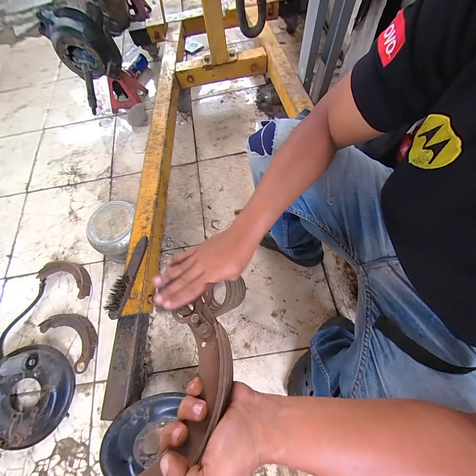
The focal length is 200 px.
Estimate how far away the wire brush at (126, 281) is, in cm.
56.7
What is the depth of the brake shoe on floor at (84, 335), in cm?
69.1
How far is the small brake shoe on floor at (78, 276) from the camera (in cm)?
76.7
